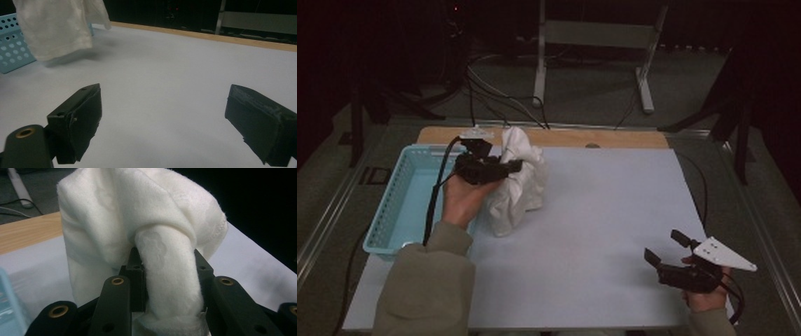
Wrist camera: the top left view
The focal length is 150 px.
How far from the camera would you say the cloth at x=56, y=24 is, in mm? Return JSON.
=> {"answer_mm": 308}
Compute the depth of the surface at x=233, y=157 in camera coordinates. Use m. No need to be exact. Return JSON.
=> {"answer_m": 0.17}
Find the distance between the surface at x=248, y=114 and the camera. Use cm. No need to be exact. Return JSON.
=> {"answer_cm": 8}
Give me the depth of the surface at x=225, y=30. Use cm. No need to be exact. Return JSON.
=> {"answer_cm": 165}
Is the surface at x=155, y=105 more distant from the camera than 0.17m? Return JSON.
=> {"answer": true}
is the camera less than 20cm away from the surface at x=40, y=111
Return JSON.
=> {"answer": false}
